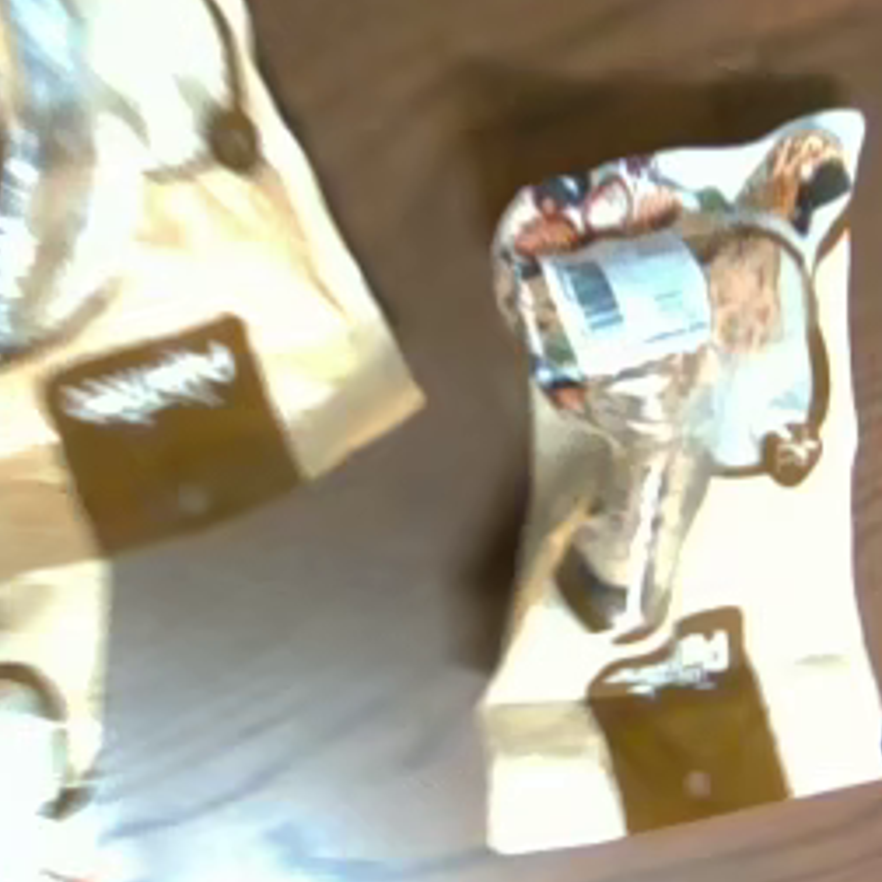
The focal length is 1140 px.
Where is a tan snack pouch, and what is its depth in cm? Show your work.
Location: (684, 698)
Edge pixels: (664, 153), (686, 822)
Span in the image = sqrt((686 - 664)**2 + (822 - 153)**2) = 669 px
Physical span ~ 21.9 cm
Distance from the camera = focal length * physical span / span in the image = 1140 * 21.9 / 669 = 37.3 cm
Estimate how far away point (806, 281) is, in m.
0.39
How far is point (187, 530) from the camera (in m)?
0.36
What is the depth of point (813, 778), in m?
0.39
